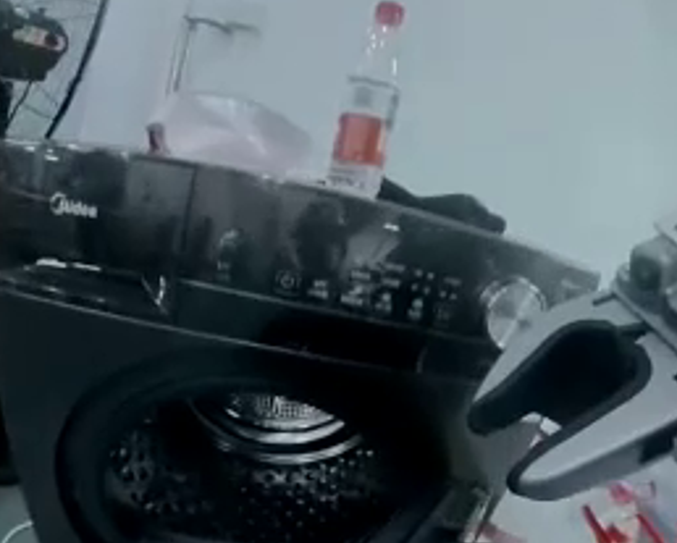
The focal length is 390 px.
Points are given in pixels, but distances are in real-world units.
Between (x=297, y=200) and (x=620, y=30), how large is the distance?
1185 mm

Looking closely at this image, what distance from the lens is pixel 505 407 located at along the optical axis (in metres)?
0.20

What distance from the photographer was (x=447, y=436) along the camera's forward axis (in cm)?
35.1

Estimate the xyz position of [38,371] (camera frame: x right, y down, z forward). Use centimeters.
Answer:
(-28.9, 8.2, 32.7)

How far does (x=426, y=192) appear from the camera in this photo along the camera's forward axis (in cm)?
101.7

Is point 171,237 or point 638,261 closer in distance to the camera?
point 638,261

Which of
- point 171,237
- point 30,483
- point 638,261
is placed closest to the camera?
point 638,261

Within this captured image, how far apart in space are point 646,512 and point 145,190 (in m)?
1.05

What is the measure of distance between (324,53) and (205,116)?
2.040 ft

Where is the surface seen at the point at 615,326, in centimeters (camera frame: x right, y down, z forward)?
(14.5, 2.4, 17.9)

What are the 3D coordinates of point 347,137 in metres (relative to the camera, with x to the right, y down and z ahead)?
(0.009, -0.146, 0.434)

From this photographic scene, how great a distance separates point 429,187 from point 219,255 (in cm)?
80.2

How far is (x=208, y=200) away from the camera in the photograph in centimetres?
30.4

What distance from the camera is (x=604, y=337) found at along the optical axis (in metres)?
0.18

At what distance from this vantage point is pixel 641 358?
0.511ft

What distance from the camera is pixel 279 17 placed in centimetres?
92.7

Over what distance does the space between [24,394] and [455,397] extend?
16.70 inches

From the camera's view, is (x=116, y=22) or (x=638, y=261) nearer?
(x=638, y=261)

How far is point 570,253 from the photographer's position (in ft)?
3.42

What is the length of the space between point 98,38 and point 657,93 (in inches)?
59.50

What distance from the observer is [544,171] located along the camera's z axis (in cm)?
99.8

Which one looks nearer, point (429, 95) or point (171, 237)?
point (171, 237)

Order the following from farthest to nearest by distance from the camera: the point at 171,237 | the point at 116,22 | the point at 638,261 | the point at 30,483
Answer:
1. the point at 116,22
2. the point at 30,483
3. the point at 171,237
4. the point at 638,261
